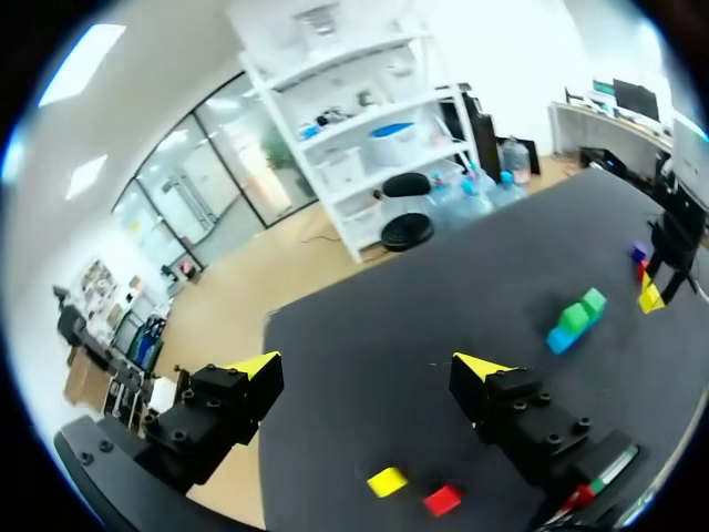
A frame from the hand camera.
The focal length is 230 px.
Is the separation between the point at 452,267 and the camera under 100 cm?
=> Yes.
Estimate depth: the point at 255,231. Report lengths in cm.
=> 326.7 cm.
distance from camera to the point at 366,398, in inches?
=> 12.3 in.
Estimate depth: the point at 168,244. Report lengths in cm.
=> 287.6 cm.
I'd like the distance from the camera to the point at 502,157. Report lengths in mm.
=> 1657 mm.
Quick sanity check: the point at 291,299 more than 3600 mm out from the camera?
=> No.
